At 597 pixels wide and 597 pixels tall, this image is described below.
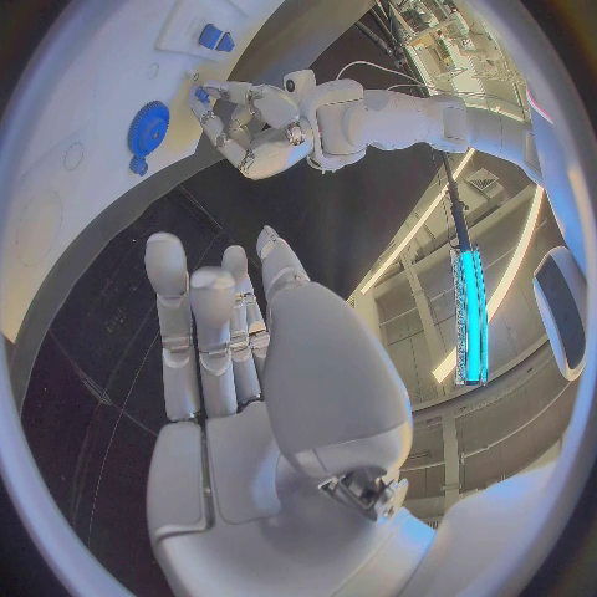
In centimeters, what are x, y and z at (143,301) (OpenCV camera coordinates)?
(-64.4, 1.3, 55.7)

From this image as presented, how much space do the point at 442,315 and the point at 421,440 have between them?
1.514m

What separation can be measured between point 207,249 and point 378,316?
2903mm

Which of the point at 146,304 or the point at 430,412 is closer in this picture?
the point at 146,304

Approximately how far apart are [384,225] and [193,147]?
107.0cm

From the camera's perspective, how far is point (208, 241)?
0.882 meters

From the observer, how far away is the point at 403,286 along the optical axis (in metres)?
2.600

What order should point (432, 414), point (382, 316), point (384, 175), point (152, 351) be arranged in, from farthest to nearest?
point (382, 316) → point (432, 414) → point (384, 175) → point (152, 351)

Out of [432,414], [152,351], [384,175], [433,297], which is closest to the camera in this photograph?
[152,351]

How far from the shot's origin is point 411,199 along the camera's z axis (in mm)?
854

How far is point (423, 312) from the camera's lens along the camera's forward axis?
1769 mm

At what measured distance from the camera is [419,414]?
1.198 m

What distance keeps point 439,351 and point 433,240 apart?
6.353ft

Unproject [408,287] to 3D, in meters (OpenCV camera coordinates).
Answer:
(2.035, -0.142, 2.547)

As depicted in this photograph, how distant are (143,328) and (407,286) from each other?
3.334 metres

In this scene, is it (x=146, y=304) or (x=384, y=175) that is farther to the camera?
(x=384, y=175)

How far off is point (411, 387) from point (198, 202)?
9.434 ft

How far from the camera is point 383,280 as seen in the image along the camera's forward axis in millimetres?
2961

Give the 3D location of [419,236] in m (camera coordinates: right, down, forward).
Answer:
(2.534, -0.977, 2.712)

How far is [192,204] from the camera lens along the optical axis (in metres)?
0.825

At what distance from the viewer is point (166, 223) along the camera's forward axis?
0.703 m

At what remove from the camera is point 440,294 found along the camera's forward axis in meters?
2.091

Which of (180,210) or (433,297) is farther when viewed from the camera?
(433,297)
